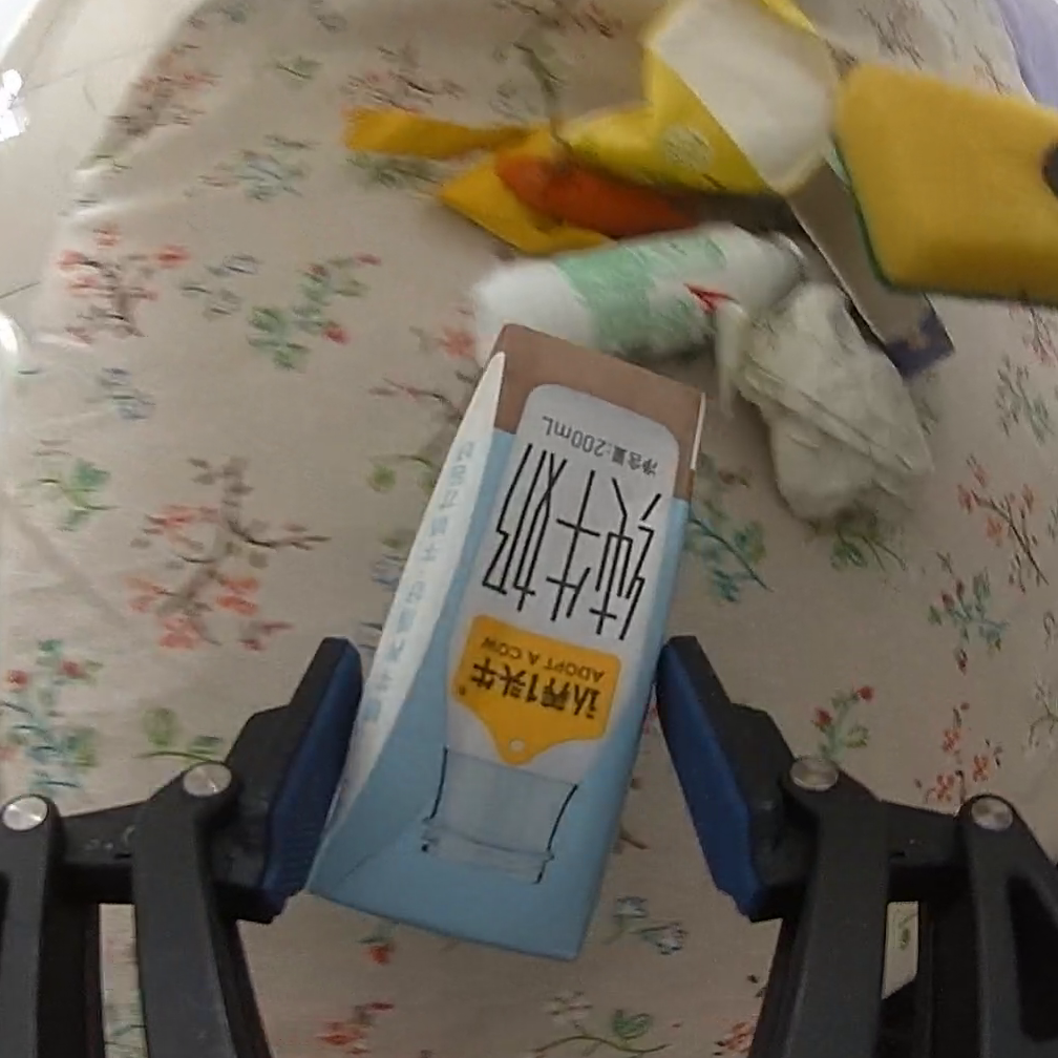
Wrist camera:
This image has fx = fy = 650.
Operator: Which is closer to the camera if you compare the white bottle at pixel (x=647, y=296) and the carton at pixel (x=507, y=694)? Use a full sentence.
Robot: Weighing the white bottle at pixel (x=647, y=296) against the carton at pixel (x=507, y=694) for camera distance, the nearer is the carton.
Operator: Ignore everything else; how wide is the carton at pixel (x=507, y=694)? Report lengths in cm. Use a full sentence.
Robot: The carton at pixel (x=507, y=694) has a width of 4.7cm.
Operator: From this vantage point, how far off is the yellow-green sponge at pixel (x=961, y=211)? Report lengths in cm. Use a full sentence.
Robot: The camera is separated from the yellow-green sponge at pixel (x=961, y=211) by 11.0cm.
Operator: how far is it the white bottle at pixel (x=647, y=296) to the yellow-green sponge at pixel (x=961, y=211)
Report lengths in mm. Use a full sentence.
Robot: Measured in 3D, the distance from the white bottle at pixel (x=647, y=296) to the yellow-green sponge at pixel (x=961, y=211) is 94mm.
